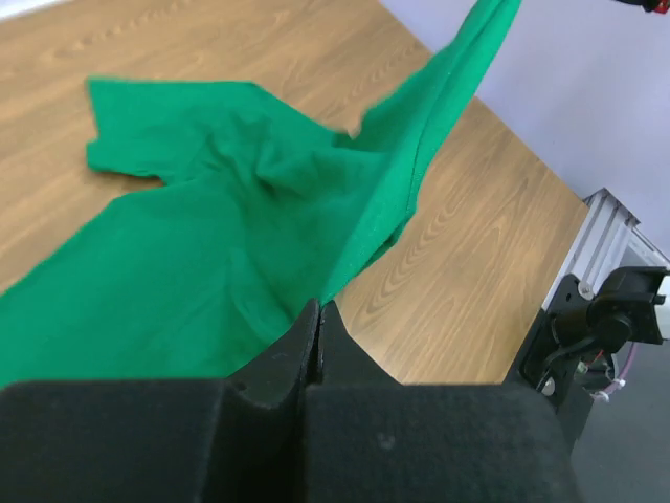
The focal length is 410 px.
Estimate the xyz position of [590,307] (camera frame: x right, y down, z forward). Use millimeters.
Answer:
(298, 59, 478)

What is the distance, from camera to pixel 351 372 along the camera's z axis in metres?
0.082

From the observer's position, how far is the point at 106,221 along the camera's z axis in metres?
0.404

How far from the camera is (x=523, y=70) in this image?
66.6 cm

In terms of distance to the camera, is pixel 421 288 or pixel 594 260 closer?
pixel 421 288

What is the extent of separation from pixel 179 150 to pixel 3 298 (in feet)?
0.726

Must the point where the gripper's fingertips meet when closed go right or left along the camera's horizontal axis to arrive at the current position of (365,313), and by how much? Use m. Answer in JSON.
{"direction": "right", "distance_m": 0.038}

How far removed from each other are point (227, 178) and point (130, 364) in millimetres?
221

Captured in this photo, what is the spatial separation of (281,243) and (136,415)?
1.373 feet

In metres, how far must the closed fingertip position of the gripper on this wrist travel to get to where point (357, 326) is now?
0.324

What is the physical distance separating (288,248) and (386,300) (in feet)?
0.449

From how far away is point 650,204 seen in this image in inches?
27.47

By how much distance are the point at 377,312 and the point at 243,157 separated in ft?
0.789

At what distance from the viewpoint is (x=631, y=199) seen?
27.98 inches

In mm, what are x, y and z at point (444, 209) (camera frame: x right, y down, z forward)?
(151, -69, 585)

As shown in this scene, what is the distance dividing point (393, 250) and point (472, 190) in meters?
0.191

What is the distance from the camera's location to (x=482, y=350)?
20.43 inches

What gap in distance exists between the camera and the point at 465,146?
25.69 inches

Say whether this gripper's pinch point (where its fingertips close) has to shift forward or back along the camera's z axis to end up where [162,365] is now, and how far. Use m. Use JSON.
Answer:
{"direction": "forward", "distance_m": 0.222}

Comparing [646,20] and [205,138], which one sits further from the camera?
[646,20]

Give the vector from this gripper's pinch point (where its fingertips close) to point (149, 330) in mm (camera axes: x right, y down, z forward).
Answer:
(-171, 52, 231)

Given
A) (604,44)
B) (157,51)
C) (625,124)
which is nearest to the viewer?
(157,51)

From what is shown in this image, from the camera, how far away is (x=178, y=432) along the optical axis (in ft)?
0.103

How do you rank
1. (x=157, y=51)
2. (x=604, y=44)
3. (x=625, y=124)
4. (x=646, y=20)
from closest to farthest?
(x=157, y=51) < (x=646, y=20) < (x=604, y=44) < (x=625, y=124)

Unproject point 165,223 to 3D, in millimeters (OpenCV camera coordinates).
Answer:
(-179, -35, 424)

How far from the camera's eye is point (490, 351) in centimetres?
52.3

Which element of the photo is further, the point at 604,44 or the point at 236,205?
the point at 604,44
